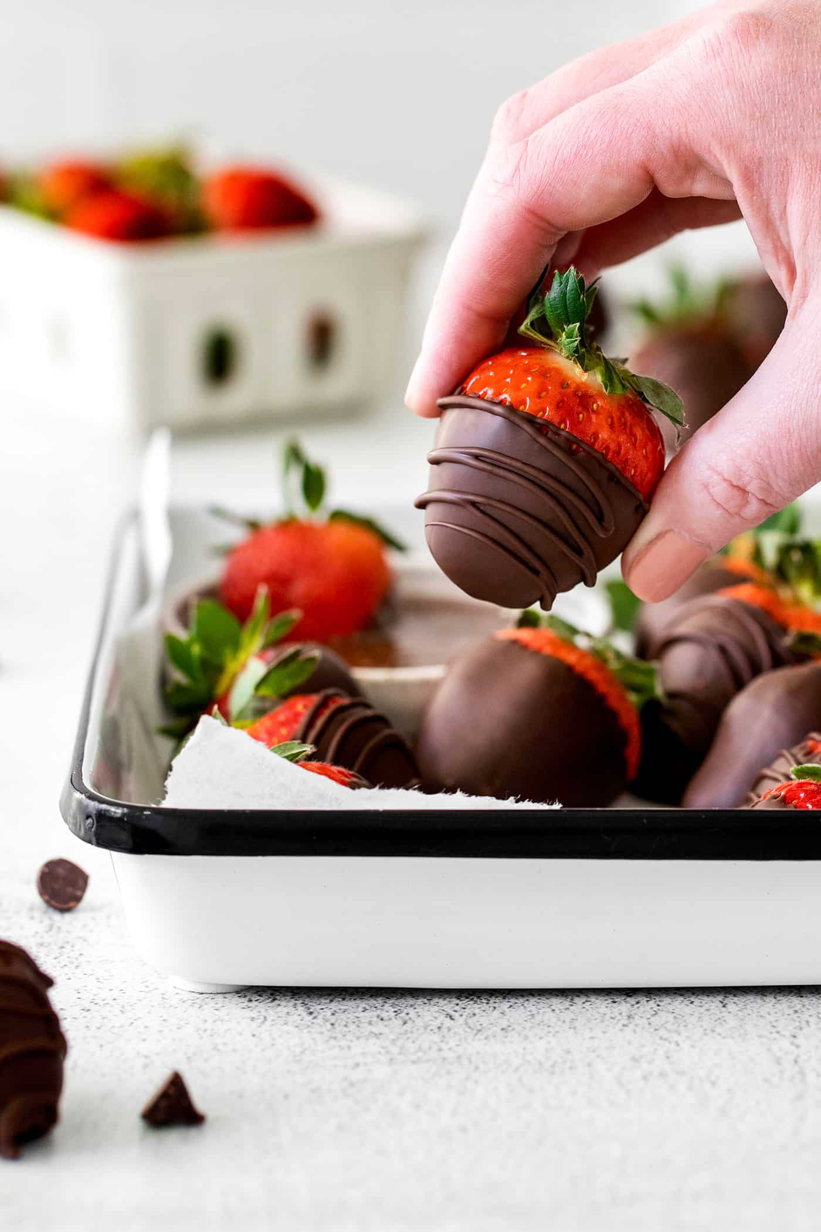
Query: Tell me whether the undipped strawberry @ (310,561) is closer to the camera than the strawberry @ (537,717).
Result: Nope.
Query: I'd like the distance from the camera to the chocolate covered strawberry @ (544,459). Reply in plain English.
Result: That's 33.2 cm.
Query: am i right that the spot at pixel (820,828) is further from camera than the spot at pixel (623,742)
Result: Nope.
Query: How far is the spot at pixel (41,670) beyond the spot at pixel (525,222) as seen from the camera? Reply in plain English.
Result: Roughly 13.1 cm farther from the camera.
